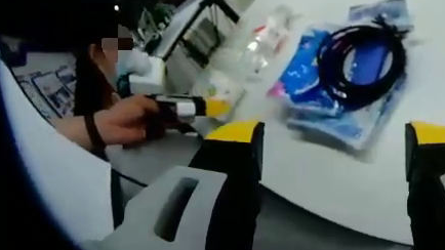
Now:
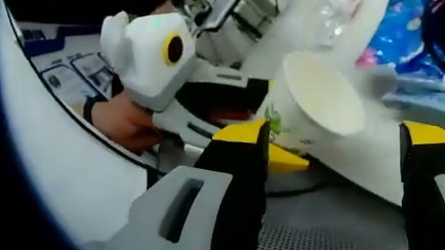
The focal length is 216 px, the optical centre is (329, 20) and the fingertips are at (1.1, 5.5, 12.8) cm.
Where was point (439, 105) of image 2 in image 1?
[326, 128]
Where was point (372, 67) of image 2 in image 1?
[280, 97]
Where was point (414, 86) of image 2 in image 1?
[309, 113]
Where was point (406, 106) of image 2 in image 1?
[304, 129]
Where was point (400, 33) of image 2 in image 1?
[306, 67]
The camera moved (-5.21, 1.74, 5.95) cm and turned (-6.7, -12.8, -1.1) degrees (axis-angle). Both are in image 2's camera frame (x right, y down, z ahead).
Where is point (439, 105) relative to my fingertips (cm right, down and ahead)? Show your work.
Same point in image 1: (326, 128)
Lens distortion: too large to triangulate
Estimated depth ≈ 15.7 cm
Right of the camera ≈ 9.4 cm
Down from the camera ≈ 7.2 cm
Offset = (right, down, depth) − fingertips = (9.4, 7.2, 15.7) − (1.1, 5.5, 12.8) = (8.3, 1.7, 2.9) cm
Between the fingers? no
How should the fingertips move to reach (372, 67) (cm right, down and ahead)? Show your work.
Same point in image 1: (280, 97)
Lens distortion: too large to triangulate
Estimated depth ≈ 22.3 cm
Right of the camera ≈ 4.6 cm
Down from the camera ≈ 5.0 cm
Offset = (right, down, depth) − fingertips = (4.6, 5.0, 22.3) − (1.1, 5.5, 12.8) = (3.5, -0.5, 9.5) cm
Between the fingers? no
